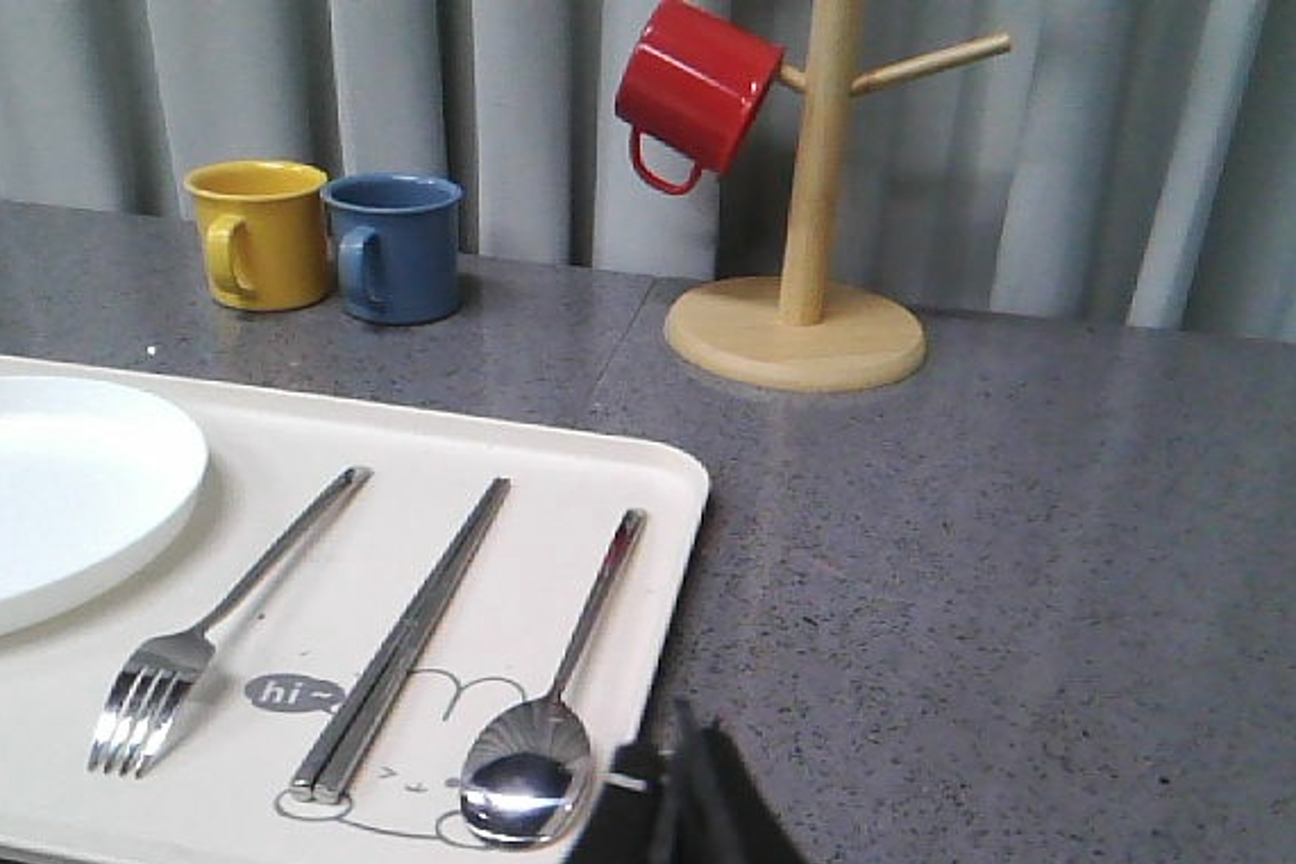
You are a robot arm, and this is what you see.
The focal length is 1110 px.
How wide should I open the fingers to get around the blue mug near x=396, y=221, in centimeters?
7 cm
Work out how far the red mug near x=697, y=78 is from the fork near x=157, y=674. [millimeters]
392 mm
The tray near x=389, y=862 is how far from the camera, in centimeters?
30 cm
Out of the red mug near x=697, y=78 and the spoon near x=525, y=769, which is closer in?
the spoon
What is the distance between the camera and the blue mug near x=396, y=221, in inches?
24 in
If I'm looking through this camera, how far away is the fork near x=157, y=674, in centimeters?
34 cm
